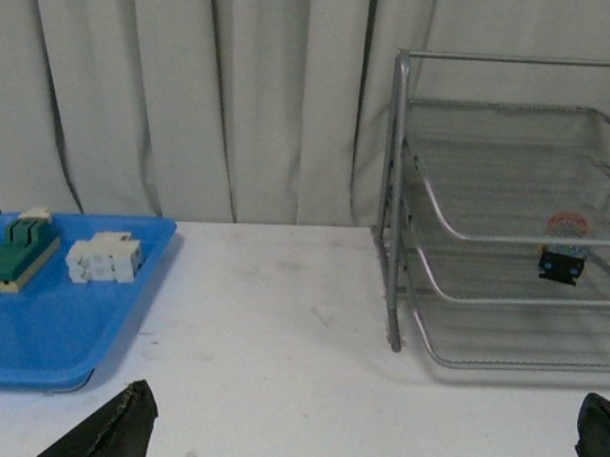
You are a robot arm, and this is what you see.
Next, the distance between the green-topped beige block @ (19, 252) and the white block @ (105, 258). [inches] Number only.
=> 4.3
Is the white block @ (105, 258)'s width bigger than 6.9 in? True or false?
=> false
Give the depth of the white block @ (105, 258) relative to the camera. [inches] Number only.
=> 24.0
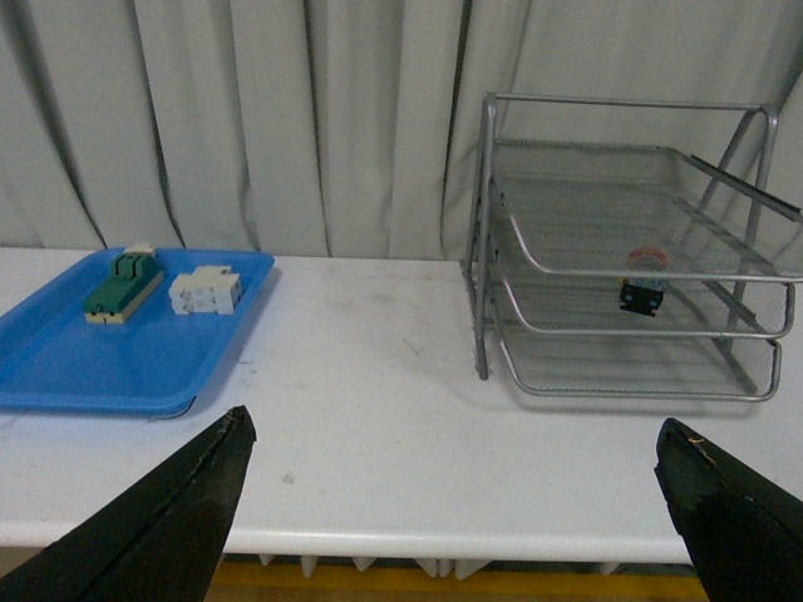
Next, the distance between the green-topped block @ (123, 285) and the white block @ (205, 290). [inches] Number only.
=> 4.3
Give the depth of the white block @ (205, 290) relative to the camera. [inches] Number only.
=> 24.0
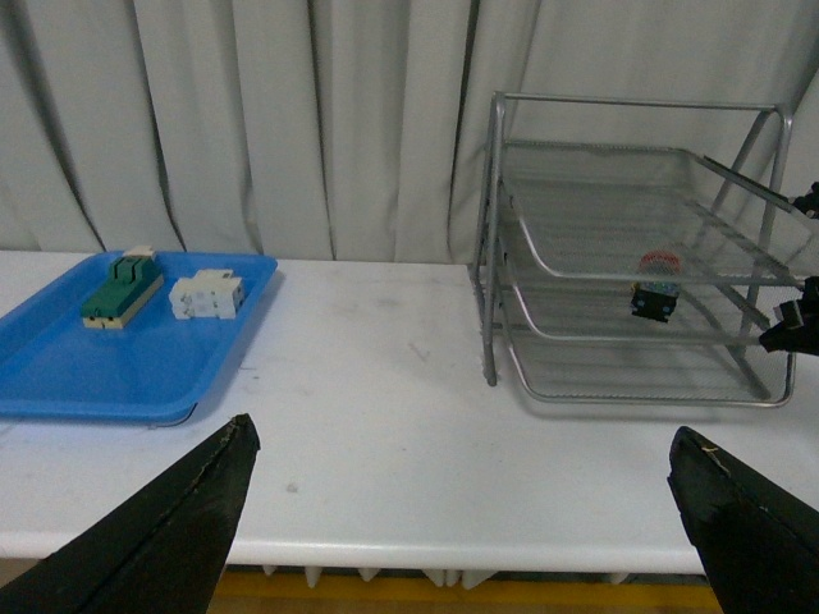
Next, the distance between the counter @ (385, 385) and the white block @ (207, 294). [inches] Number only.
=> 9.9
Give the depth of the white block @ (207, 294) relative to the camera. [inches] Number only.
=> 23.9
